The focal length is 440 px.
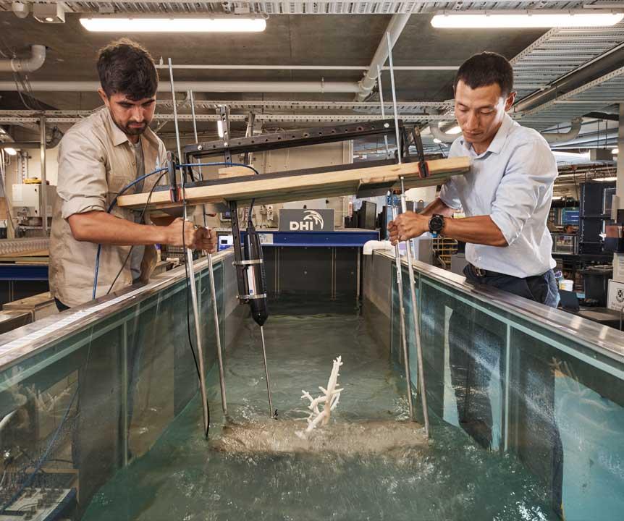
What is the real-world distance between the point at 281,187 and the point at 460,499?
3.49 ft

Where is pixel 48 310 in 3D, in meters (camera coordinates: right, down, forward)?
(-1.39, 0.27, 2.33)

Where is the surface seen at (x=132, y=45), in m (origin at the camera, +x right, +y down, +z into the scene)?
(-0.58, -0.69, 1.42)

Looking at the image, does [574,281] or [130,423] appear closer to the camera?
[130,423]

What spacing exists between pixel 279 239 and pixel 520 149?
3974mm

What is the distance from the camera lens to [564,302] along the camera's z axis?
4.14 metres

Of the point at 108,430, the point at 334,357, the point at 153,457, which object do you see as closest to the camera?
the point at 108,430

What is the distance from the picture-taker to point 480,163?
151 cm

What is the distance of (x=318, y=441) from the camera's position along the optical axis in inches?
61.7

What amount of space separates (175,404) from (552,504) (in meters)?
1.47

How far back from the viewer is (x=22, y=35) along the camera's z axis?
4.90m

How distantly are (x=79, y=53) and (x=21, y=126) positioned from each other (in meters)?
3.86

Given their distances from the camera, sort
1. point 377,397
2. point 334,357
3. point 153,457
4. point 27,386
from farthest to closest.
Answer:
point 334,357 → point 377,397 → point 153,457 → point 27,386

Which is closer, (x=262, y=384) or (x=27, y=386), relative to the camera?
(x=27, y=386)

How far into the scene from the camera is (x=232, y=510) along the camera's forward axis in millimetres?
1271

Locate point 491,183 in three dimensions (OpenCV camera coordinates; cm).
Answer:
(61, -26, 149)

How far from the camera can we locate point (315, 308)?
508cm

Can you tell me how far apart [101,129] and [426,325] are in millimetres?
1611

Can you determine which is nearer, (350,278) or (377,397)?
(377,397)

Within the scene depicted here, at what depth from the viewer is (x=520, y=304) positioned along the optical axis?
127 cm

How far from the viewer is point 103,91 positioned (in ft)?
4.68

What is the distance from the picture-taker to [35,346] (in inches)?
35.2

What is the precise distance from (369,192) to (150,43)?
471cm
